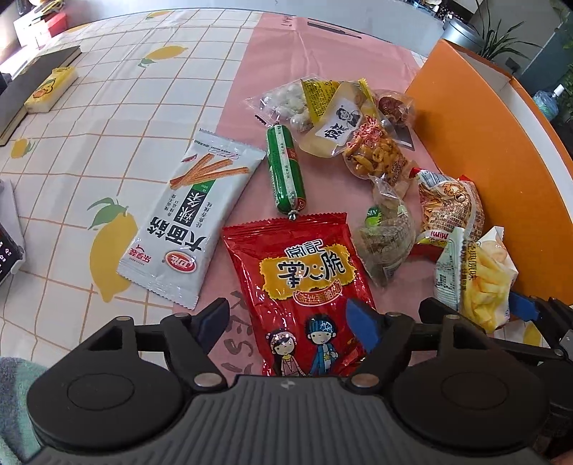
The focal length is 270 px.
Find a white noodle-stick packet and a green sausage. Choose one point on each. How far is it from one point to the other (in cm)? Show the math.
White noodle-stick packet: at (193, 222), depth ≈ 17.9 cm
Green sausage: at (285, 172), depth ≈ 19.6 cm
Gap in the image plane ≈ 7.5 cm
Depth gap = 19.6 − 17.9 = 1.7 cm
Straight-line distance = √(gap in the image plane² + depth gap²) = √(7.5² + 1.7²) = 7.7 cm
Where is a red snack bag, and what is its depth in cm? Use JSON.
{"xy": [301, 272], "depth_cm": 16.5}
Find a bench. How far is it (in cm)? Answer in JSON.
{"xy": [107, 107], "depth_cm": 21.7}
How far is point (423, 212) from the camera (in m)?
0.219
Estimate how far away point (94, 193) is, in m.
0.181
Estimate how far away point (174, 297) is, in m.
0.163
